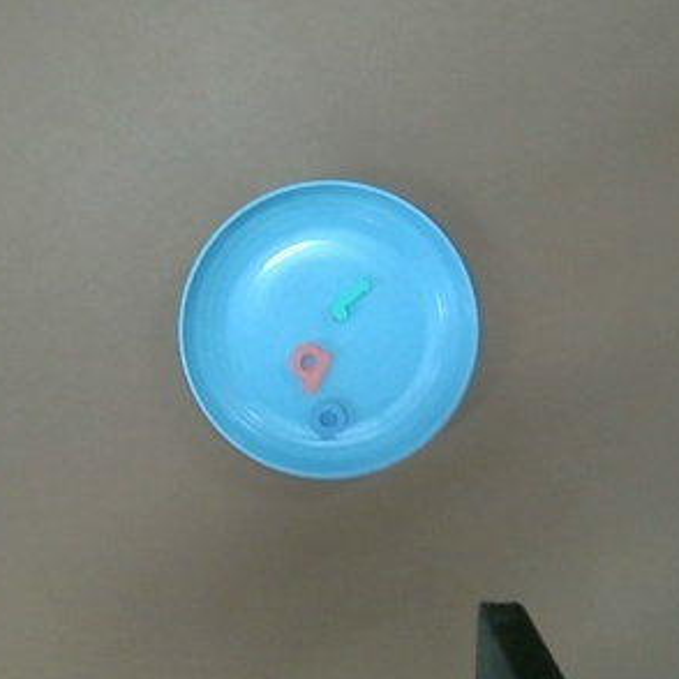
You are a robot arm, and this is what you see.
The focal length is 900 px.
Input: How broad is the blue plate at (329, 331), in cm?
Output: approximately 19.5 cm
